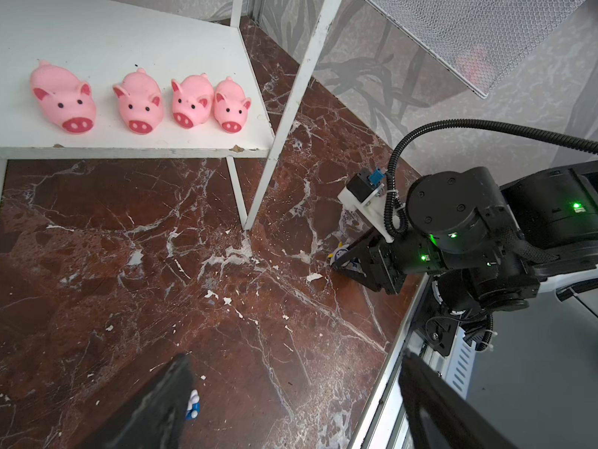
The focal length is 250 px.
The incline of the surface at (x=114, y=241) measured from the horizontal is 0 deg.
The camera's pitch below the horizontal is 54 deg.
